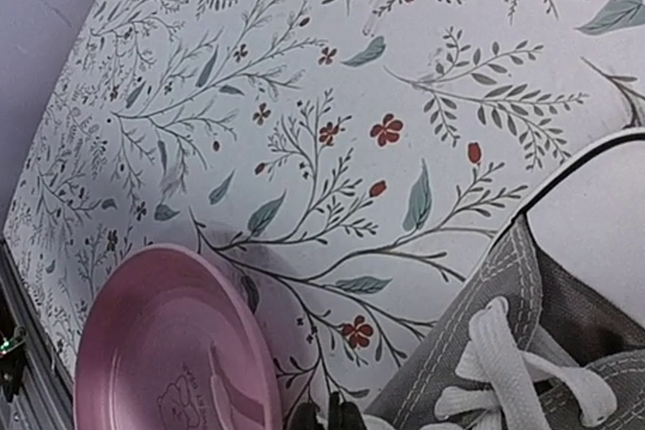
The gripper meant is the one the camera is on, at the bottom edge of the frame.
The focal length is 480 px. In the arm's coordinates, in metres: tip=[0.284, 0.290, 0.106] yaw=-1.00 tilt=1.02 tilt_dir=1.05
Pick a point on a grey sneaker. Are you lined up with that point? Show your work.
Grey sneaker: pixel (578, 346)
Going straight down, the gripper lands at: (432, 401)
Gap right in the picture ≈ 0.044 m
Gap up in the picture ≈ 0.012 m
Picture right, in the arm's axes = (cos(yaw), sin(yaw)) = (cos(-1.00), sin(-1.00)) = (0.540, -0.841)
Picture up, in the arm's axes = (-sin(yaw), cos(yaw)) = (0.841, 0.540)
Move = gap right × picture right + gap up × picture up = 0.044 × (0.540, -0.841) + 0.012 × (0.841, 0.540) = (0.034, -0.031) m
Target = tip + move = (0.284, 0.290) + (0.034, -0.031) = (0.318, 0.259) m
Distance to move = √(0.034² + (-0.031)²) = 0.046 m
Lined up (within 0.02 m)? 0.046 ≥ 0.02, so no
